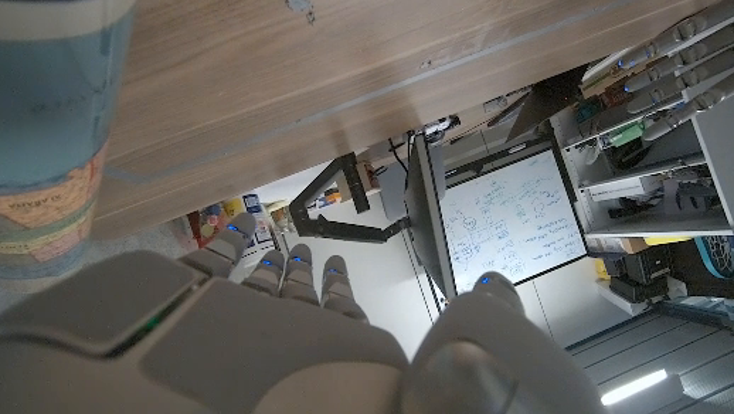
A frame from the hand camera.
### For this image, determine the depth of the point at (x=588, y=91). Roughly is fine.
Looks like 194 centimeters.

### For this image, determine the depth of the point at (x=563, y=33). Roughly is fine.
Looks like 51 centimeters.

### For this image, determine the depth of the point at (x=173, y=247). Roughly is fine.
Looks like 88 centimeters.

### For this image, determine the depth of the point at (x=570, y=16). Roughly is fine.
Looks like 46 centimeters.

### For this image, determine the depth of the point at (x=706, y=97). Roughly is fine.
Looks like 33 centimeters.

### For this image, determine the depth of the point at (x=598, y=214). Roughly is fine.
Looks like 224 centimeters.

